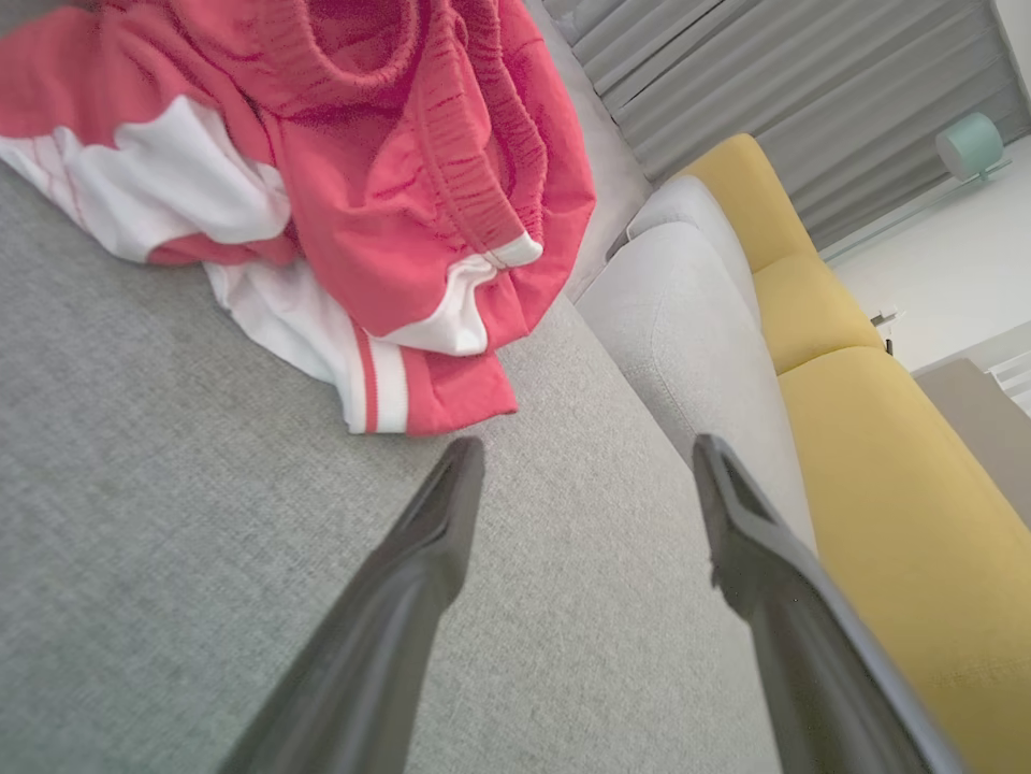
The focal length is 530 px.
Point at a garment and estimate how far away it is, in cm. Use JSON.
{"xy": [323, 146], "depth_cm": 14.9}
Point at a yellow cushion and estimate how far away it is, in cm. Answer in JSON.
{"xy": [934, 560], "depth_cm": 85.5}
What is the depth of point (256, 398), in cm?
15.2
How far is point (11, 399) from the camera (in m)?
0.108
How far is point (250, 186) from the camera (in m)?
0.138
